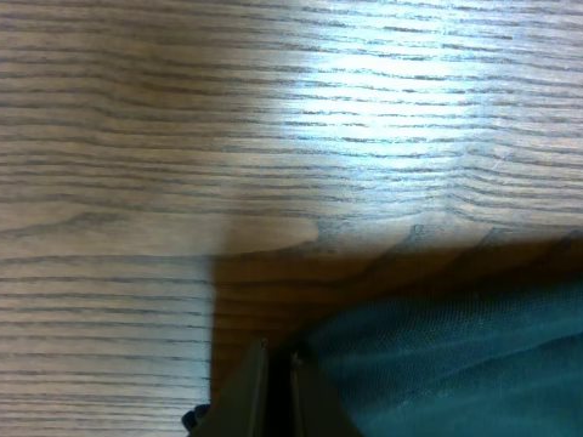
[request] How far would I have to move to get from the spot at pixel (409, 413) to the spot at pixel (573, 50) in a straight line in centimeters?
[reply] That's roughly 14.5 cm.
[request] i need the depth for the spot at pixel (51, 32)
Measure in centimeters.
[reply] About 12.2 cm from the camera.
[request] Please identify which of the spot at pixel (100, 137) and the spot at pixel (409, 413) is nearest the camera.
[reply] That's the spot at pixel (100, 137).
